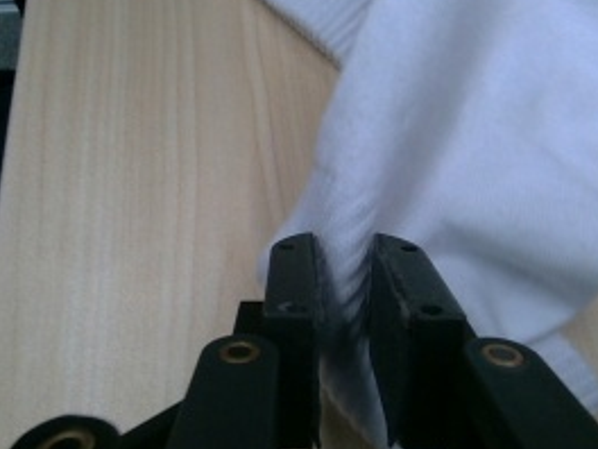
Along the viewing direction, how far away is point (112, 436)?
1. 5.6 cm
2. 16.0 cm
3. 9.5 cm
1
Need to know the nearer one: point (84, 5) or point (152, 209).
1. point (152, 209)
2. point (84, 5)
1
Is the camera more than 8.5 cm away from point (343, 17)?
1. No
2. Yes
2
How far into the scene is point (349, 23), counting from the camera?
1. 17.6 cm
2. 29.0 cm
1
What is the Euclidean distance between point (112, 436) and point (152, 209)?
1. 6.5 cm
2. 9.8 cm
2
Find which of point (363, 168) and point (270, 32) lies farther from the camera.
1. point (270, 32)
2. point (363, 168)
1
